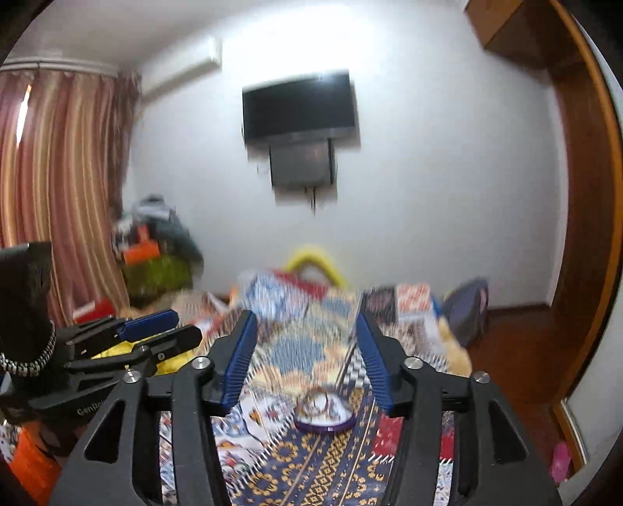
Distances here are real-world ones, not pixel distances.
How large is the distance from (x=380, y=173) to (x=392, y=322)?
0.993 meters

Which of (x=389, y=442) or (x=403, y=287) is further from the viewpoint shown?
(x=403, y=287)

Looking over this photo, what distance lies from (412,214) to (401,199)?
0.121m

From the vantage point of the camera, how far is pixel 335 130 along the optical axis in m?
1.306

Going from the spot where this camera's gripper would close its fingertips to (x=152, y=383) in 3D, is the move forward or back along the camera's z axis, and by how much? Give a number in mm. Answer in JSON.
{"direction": "back", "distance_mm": 63}

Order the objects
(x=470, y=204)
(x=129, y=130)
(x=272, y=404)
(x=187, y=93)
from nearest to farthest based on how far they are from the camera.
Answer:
(x=272, y=404)
(x=470, y=204)
(x=187, y=93)
(x=129, y=130)

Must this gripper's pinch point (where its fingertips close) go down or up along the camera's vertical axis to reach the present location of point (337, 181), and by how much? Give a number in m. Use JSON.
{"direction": "up", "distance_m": 0.517}

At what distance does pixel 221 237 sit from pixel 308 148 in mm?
934

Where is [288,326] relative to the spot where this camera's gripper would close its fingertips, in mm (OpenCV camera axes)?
(-49, 177, 595)

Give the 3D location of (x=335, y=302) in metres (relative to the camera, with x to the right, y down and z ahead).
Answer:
(0.123, 0.172, 0.908)

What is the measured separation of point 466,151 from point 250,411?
1.710m

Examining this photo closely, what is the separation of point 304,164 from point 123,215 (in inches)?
65.44

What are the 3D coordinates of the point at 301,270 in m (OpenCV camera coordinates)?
(-0.015, 0.089, 1.661)

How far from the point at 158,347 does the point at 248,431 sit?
0.296 m

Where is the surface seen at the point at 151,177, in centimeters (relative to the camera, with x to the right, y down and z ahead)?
(-139.3, -72.9, 179.3)

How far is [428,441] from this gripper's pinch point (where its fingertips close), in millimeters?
92

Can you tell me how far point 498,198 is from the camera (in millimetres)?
1203

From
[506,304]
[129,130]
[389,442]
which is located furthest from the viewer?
[129,130]

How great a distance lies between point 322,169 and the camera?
139.4 centimetres

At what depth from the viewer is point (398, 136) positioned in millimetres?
1283

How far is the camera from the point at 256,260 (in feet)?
5.798

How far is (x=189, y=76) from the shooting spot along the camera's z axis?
1.400 m

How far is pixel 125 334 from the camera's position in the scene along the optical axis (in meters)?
0.159

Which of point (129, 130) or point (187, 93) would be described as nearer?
point (187, 93)

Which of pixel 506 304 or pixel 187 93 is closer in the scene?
pixel 506 304

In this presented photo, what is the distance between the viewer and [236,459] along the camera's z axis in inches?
9.97

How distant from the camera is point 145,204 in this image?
1.575 metres
